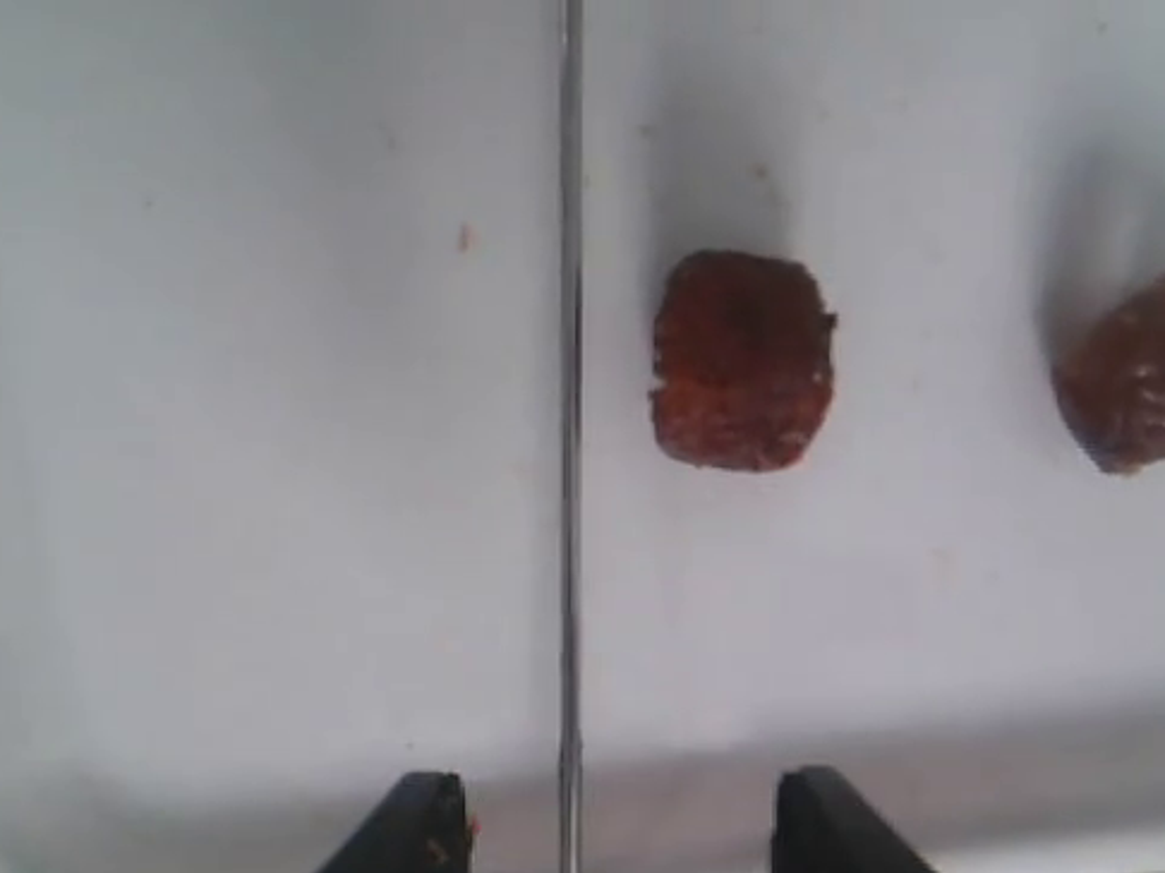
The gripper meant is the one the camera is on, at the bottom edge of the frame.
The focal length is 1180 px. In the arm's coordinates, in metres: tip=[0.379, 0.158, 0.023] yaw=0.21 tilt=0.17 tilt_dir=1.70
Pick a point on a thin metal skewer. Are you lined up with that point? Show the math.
Thin metal skewer: pixel (571, 70)
Going straight down, the gripper lands at: (614, 729)
Error right in the image ~ -0.007 m
Error up in the image ~ 0.083 m
Image right, in the arm's axes = (cos(yaw), sin(yaw)) = (cos(0.21), sin(0.21)) = (0.978, 0.208)
Image up, in the arm's axes = (-sin(yaw), cos(yaw)) = (-0.208, 0.978)
Move = error right * image right + error up * image up = -0.007 * (0.978, 0.208) + 0.083 * (-0.208, 0.978) = (-0.024, 0.080) m
Goal = tip + move = (0.379, 0.158) + (-0.024, 0.080) = (0.355, 0.238) m
Distance to move = sqrt((-0.024)**2 + 0.080**2) = 0.084 m
Lined up (within 0.02 m)? 0.084 >= 0.02, so no
